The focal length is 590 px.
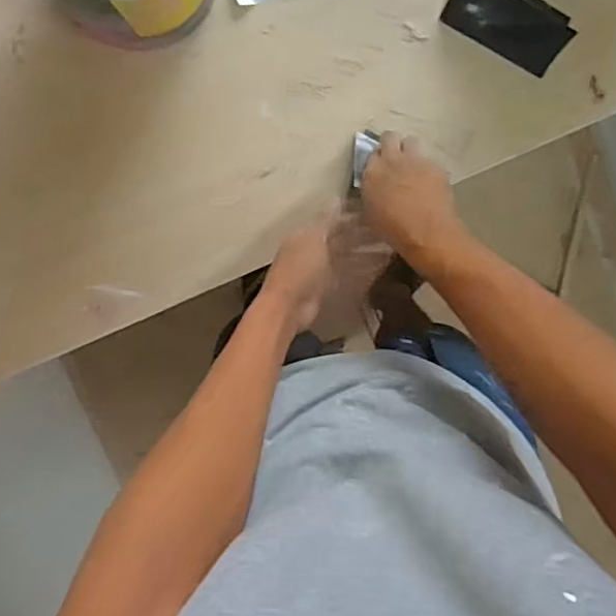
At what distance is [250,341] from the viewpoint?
0.51 m

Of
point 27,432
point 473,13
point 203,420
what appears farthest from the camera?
point 27,432

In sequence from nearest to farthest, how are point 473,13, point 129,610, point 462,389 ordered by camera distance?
point 129,610 → point 462,389 → point 473,13

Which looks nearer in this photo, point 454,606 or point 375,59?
point 454,606

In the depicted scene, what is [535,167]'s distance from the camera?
4.629ft

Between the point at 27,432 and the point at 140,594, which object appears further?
the point at 27,432

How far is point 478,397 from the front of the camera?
524 millimetres

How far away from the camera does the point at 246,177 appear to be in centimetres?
65.9

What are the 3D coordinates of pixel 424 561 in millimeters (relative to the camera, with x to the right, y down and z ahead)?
(64, 131, 332)

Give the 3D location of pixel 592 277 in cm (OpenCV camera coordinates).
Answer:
(72.0, -8.1, 142.3)

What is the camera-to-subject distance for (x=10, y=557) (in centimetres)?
79.7

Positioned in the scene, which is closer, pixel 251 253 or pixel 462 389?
pixel 462 389

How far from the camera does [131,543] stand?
38.1 cm

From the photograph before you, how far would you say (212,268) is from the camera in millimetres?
671

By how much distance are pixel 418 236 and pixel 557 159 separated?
1069 mm

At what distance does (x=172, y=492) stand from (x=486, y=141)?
0.49 meters

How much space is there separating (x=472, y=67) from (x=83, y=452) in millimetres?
710

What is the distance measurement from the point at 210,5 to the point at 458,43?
0.28 meters

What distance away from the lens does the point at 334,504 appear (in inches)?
15.73

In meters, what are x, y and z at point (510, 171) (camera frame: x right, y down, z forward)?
(0.525, -0.358, 1.439)

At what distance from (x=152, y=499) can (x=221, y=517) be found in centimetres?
4.8

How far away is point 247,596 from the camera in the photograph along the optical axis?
0.34m

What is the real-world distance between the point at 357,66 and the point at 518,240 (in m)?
0.98
